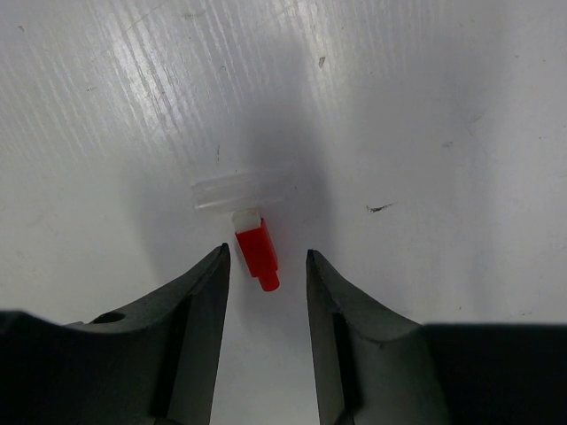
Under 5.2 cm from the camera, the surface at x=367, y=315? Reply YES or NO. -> NO
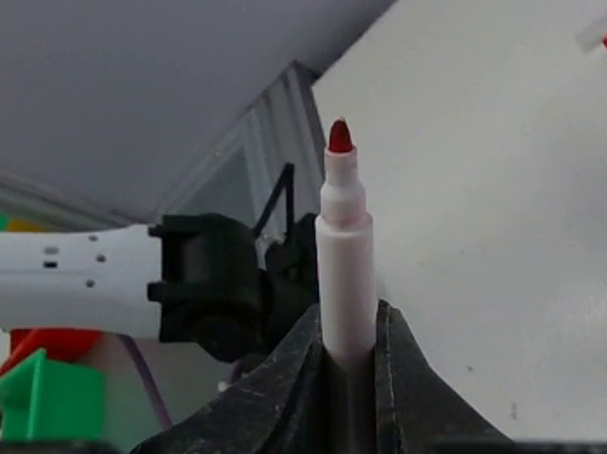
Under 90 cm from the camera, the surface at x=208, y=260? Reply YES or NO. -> YES
